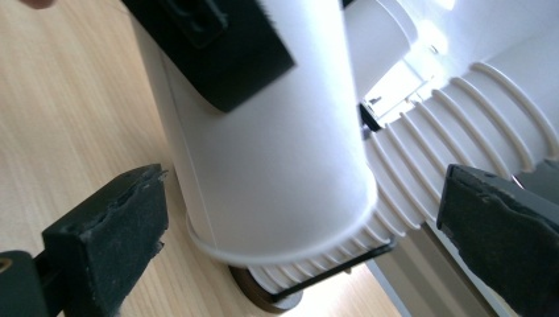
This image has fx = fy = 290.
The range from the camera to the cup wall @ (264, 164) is 3.4 inches.
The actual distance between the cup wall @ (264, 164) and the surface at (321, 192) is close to 0.9 inches.
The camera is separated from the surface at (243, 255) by 4.1 inches.
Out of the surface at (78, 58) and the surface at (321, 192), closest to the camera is the surface at (321, 192).
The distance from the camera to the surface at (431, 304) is 57.7 inches.
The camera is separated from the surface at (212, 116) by 3.1 inches.
